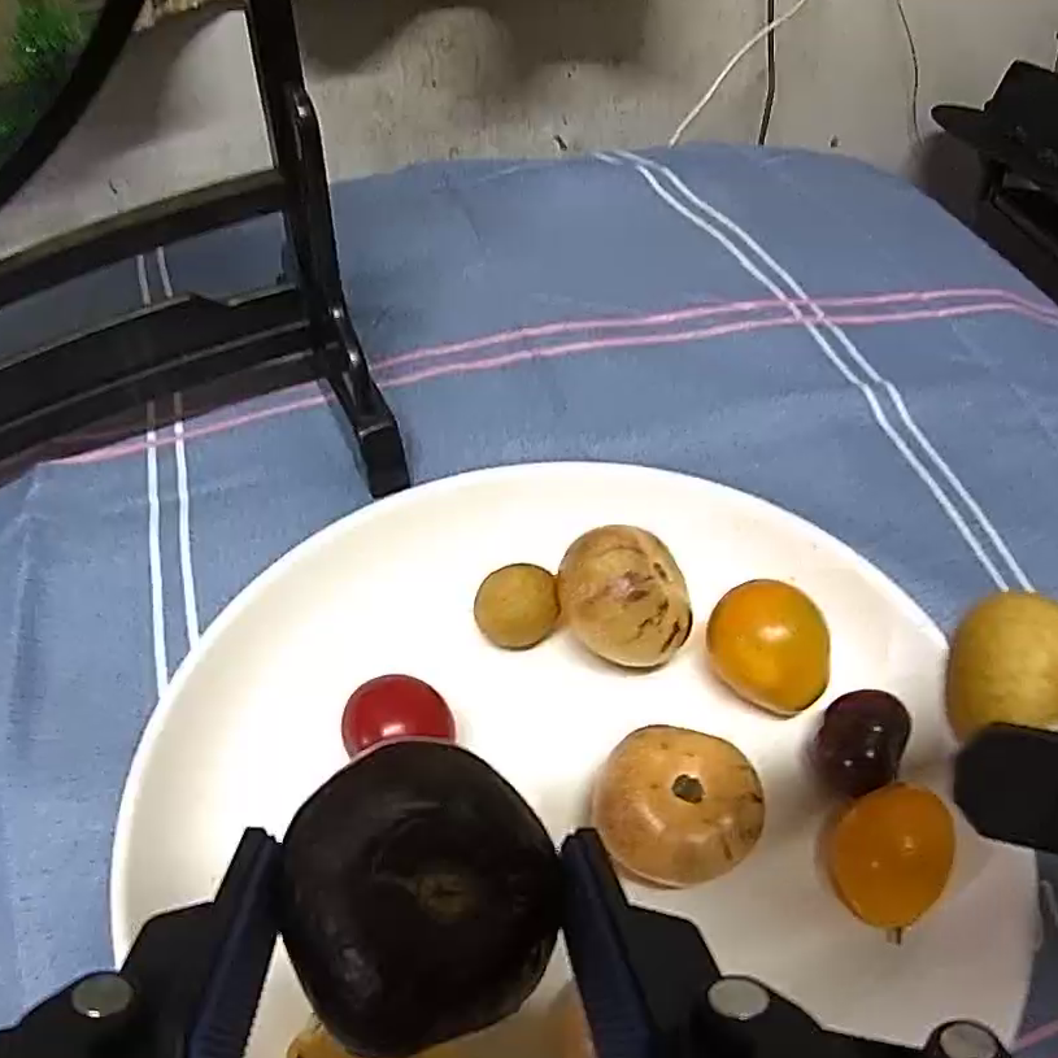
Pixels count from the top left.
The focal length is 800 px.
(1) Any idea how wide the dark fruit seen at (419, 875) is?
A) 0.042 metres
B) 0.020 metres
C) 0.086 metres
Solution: A) 0.042 metres
